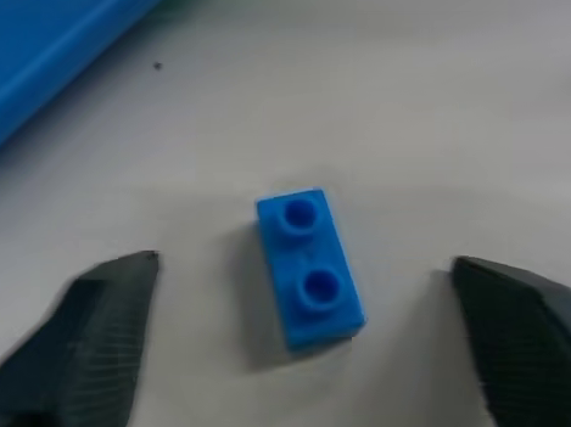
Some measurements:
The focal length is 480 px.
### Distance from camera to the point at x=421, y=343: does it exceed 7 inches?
No

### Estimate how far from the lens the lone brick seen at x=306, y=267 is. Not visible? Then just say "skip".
~3.8 inches

